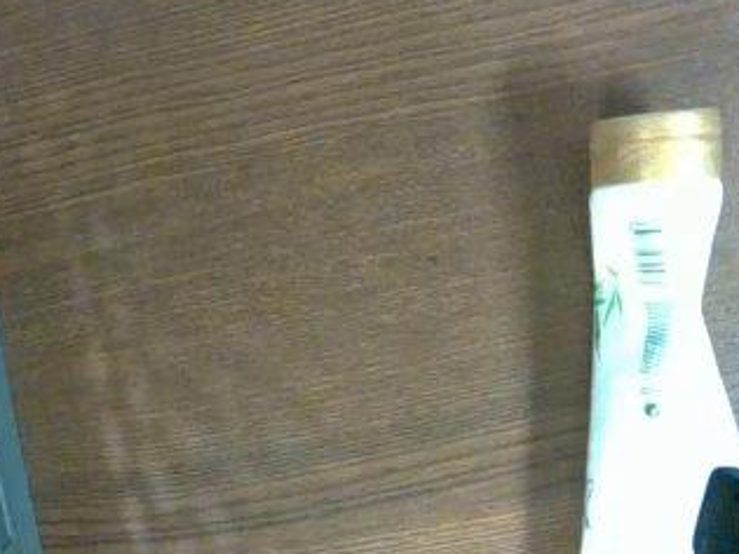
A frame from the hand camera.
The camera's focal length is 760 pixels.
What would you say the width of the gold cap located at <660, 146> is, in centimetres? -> 2.6cm.
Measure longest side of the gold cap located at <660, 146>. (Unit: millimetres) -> 47mm.
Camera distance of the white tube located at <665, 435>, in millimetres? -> 296mm.
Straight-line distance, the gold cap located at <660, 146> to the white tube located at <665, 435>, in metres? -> 0.112m.
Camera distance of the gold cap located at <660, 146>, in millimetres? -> 291mm.
